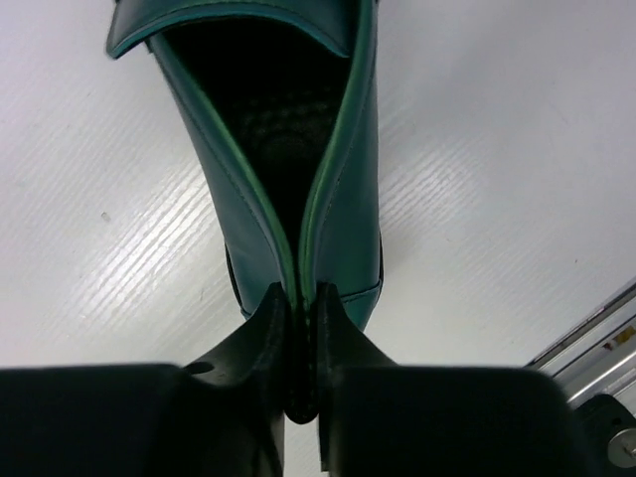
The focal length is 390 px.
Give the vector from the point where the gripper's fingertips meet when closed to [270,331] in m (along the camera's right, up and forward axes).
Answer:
(-0.007, -0.003, -0.053)

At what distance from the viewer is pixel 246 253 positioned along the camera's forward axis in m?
0.167

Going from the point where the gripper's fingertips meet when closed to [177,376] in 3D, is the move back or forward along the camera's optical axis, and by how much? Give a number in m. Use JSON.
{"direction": "back", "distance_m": 0.116}

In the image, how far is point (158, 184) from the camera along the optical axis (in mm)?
203

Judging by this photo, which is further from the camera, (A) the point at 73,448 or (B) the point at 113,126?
(B) the point at 113,126

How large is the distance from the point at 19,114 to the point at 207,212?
10.2 centimetres

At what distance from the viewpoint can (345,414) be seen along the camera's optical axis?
0.103ft

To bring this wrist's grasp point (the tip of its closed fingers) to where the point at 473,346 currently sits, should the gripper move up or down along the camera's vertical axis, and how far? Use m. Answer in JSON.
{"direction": "down", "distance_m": 0.044}

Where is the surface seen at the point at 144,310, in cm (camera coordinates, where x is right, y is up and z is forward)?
(-10.0, -3.9, 22.2)

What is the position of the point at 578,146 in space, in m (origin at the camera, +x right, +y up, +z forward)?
(0.135, 0.049, 0.203)

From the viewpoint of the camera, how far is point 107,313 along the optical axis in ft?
0.728

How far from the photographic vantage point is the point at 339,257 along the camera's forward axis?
0.160 meters

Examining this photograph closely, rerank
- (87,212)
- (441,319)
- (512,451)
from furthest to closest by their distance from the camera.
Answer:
(441,319), (87,212), (512,451)

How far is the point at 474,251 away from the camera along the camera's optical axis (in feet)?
0.713

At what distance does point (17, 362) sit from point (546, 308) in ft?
1.026

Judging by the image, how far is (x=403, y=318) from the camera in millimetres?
228

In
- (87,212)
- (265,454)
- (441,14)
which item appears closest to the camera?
(265,454)

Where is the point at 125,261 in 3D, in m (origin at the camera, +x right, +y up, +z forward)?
(-0.106, -0.011, 0.214)

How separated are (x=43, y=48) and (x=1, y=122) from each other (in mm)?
43

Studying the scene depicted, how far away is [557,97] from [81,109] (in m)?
0.237

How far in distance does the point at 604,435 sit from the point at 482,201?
0.189 meters

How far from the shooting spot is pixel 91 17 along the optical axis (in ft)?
0.592

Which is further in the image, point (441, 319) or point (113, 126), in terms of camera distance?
point (441, 319)

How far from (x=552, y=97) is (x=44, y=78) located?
0.250 meters

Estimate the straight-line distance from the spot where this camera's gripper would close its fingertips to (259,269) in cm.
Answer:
2.5

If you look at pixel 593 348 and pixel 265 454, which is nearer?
pixel 265 454

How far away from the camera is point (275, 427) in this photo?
66 millimetres
